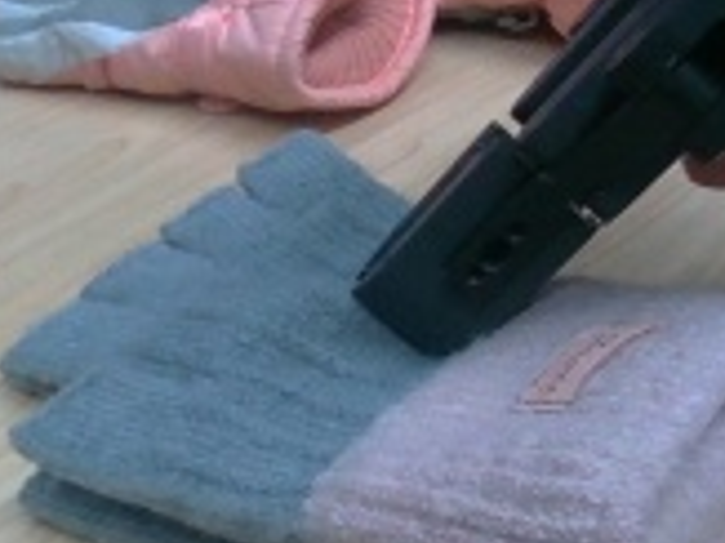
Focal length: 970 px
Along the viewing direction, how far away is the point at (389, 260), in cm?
17.4 centimeters

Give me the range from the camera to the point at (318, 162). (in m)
0.244 meters

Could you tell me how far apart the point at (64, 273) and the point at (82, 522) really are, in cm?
10.4 centimeters

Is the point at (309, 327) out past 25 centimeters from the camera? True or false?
False

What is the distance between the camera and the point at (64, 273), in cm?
26.3 centimeters

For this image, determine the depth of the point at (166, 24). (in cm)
35.2 centimeters

